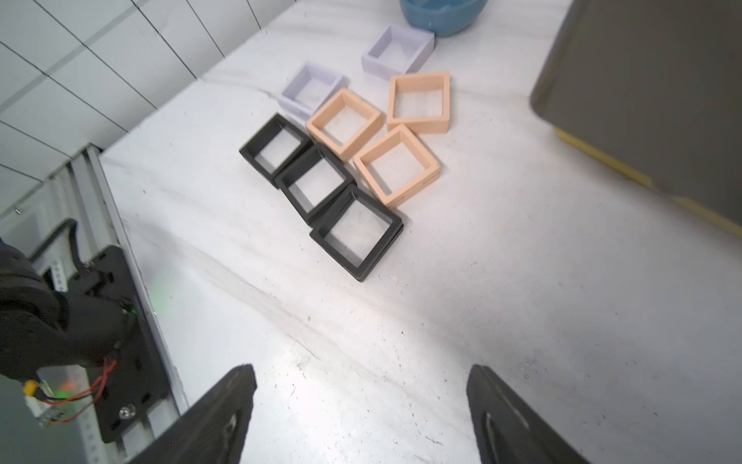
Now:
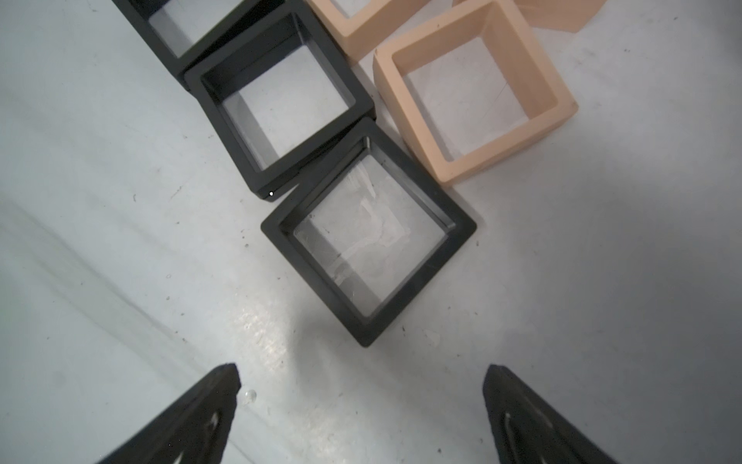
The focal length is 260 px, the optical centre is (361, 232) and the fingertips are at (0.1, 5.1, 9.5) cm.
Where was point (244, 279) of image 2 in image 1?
[302, 264]
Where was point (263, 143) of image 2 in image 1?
[307, 202]
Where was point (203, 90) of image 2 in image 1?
[282, 184]
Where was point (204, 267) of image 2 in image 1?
[283, 262]
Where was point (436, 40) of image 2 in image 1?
[379, 148]
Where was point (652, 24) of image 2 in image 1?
[481, 124]
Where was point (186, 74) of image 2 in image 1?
[275, 179]
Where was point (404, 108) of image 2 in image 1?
[366, 177]
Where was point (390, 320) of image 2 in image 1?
[370, 268]
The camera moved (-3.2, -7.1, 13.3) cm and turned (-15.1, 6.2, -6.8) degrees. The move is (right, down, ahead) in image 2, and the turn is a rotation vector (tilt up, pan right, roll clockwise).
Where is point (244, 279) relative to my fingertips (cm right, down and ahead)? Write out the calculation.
Match in image 1: (302, 264)
Lens distortion: small
With the camera's turn undone = (302, 264) rotated by (15.1, -6.2, 6.8) degrees = (272, 186)
Shift in y = 186 - 279 = -93 px
Pixels from centre = 186 - 232 = -46 px
Depth = (focal length × move down - pixels from centre × move ahead) / shift = (260 × (-7.1) - (-46) × 13.3) / (-93) = (-1846 - (-611.8)) / (-93) = -1234.2 / (-93) = 13.3 cm
Right of the camera = (x - centre x) × depth / focal length = (244 - 361) × 13.3 / 260 = -6.0 cm
Down from the camera = (y - centre y) × depth / focal length = (279 - 232) × 13.3 / 260 = 2.4 cm
Offset = (right, down, depth) - fingertips = (-6.0, 2.4, 13.3) - (0.1, 5.1, 9.5) = (-6.1, -2.7, 3.8) cm
Between the fingers? no
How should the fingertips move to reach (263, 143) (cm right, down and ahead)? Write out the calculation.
Match in image 1: (307, 202)
Lens distortion: small
With the camera's turn undone = (307, 202) rotated by (15.1, -6.2, 6.8) degrees = (280, 118)
Shift in y = 118 - 143 = -25 px
Pixels from centre = 118 - 232 = -114 px
Depth = (focal length × move down - pixels from centre × move ahead) / shift = (260 × (-7.1) - (-114) × 13.3) / (-25) = (-1846 - (-1516.2)) / (-25) = -329.8 / (-25) = 13.2 cm
Right of the camera ≈ -5.0 cm
Down from the camera ≈ -4.2 cm
Offset = (right, down, depth) - fingertips = (-5.0, -4.2, 13.2) - (0.1, 5.1, 9.5) = (-5.1, -9.3, 3.7) cm
Between the fingers? no
